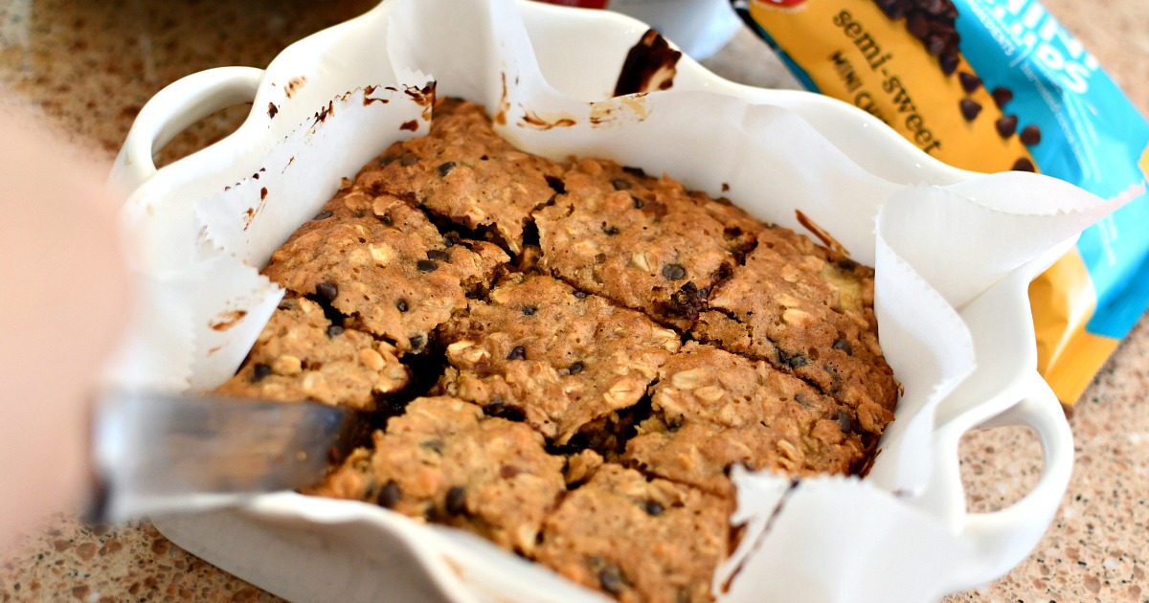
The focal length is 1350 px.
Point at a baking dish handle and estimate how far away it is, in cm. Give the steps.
Pixel: (1040, 501)
Endpoints: (992, 579), (1051, 390)
Size in pixels = √((1051 - 992)² + (579 - 390)²) = 198 px
Real size ≈ 5.7 cm
Distance from the camera = focal length · real size / size in pixels = 1350 · 5.7 / 198 = 38.9 cm
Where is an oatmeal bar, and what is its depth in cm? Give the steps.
Pixel: (458, 471)
Endpoints: (351, 455), (565, 487)
Size in pixels = √((565 - 351)² + (487 - 455)²) = 216 px
Real size ≈ 6.5 cm
Distance from the camera = focal length · real size / size in pixels = 1350 · 6.5 / 216 = 40.6 cm
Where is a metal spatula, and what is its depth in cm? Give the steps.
Pixel: (208, 450)
Endpoints: (93, 464), (369, 427)
Size in pixels = √((369 - 93)² + (464 - 427)²) = 278 px
Real size ≈ 7.7 cm
Distance from the camera = focal length · real size / size in pixels = 1350 · 7.7 / 278 = 37.4 cm
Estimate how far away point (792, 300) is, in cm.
47.7
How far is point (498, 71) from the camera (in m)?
0.509
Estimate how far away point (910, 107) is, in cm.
58.6
